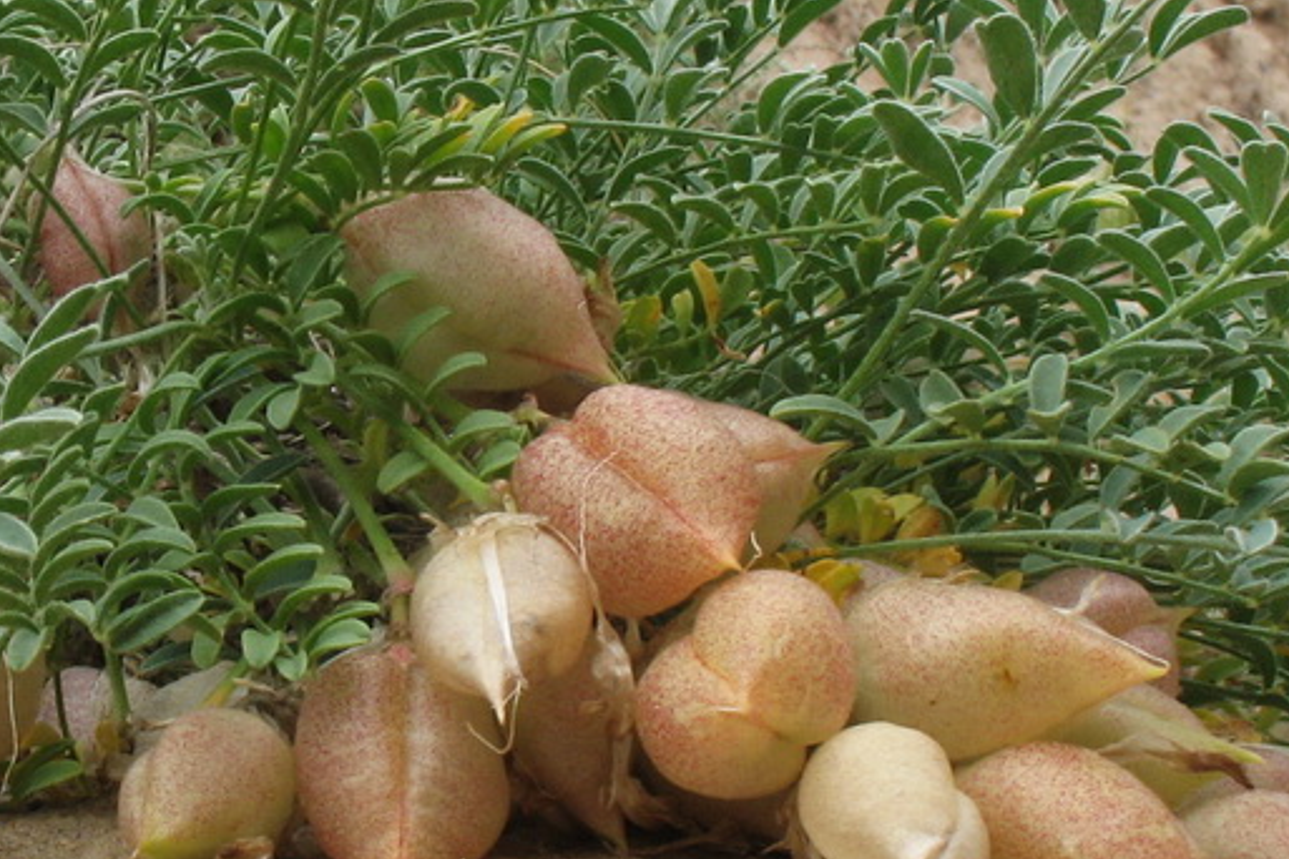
the pink seed pod seen at (981,661) camera range: 14 in
the cream colored seed pod seen at (890,835)–the astragalus plant seen at (654,365) distance: 4 in
the astragalus plant seen at (654,365) camera distance: 17 in
the cream colored seed pod seen at (890,835) distance from lens: 13 in
the spot at pixel (350,709) distance from viewpoint: 15 in
the spot at pixel (855,830) distance to camera: 13 in
the spot at pixel (727,541) depth (from camera): 14 in
